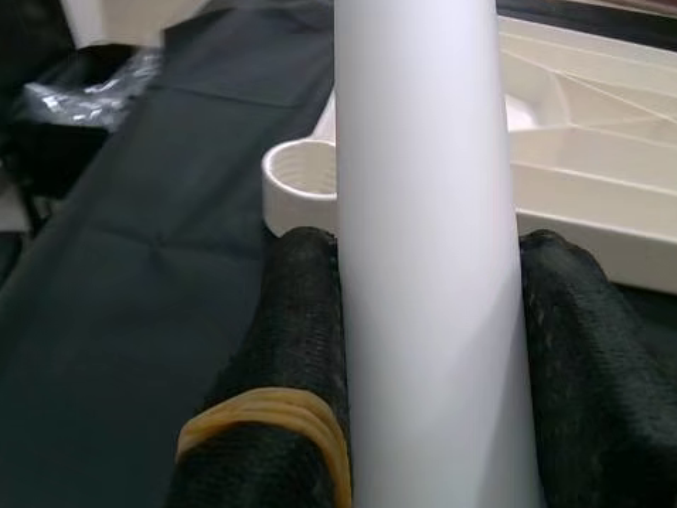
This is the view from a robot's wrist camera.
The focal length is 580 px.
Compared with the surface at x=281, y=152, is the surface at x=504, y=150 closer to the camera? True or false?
True.

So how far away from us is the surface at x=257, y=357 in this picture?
The camera sees the surface at x=257, y=357 at a depth of 2.6 inches.

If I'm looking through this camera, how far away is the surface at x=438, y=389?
From where the picture was taken, the surface at x=438, y=389 is about 2.9 inches away.

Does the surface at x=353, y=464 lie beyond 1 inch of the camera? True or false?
True.

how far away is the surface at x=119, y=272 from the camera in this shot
Seen from the camera, the surface at x=119, y=272 lies at a depth of 10.7 inches.

